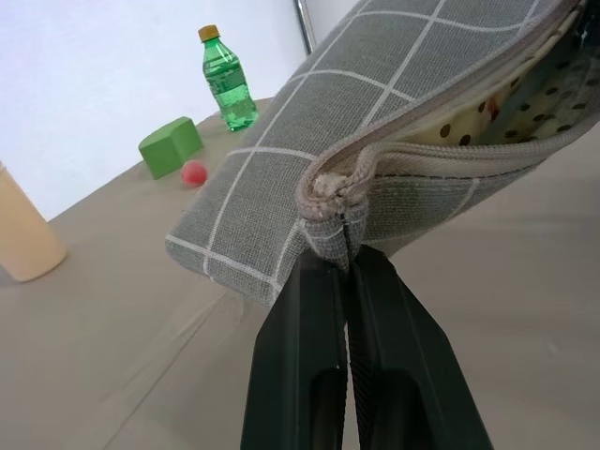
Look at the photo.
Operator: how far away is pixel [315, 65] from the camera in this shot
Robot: 5.7 inches
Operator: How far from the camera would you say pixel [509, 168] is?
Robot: 4.3 inches
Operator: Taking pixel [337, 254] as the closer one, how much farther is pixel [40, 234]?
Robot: 13.8 inches
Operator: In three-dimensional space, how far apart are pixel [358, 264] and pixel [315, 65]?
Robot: 3.9 inches
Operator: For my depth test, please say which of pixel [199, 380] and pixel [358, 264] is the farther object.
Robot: Pixel [199, 380]
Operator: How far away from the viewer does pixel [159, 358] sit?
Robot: 9.4 inches
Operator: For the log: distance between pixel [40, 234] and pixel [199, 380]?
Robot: 13.1 inches
